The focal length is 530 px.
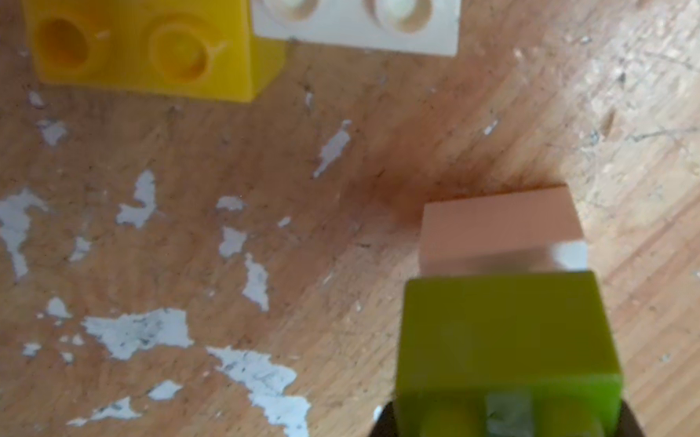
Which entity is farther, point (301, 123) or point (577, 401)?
point (301, 123)

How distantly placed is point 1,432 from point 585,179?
0.156 m

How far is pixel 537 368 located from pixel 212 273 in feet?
0.269

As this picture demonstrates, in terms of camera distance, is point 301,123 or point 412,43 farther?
point 301,123

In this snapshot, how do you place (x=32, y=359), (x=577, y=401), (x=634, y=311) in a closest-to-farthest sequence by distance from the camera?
(x=577, y=401)
(x=634, y=311)
(x=32, y=359)

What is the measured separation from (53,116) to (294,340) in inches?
2.64

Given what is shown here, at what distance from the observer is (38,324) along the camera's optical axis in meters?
0.150

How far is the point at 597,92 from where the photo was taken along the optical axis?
9.7cm

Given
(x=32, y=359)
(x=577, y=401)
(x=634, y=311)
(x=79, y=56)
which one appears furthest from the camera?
(x=32, y=359)

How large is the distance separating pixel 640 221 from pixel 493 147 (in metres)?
0.039

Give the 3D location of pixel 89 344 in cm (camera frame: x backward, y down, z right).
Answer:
(-15.1, 2.5, -5.7)

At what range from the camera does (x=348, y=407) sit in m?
0.151

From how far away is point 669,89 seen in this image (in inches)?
3.67

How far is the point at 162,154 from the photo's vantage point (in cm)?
12.1

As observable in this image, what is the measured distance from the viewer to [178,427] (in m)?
0.162

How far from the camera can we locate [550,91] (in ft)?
0.324

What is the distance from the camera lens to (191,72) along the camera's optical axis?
0.090 meters

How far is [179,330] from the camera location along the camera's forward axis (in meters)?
0.145

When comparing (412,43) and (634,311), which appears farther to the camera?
(634,311)

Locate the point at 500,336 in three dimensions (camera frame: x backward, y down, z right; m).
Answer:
(-0.079, 0.016, 0.023)

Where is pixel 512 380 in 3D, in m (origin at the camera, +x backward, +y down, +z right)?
(-0.074, 0.021, 0.023)

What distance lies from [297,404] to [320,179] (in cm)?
6.2
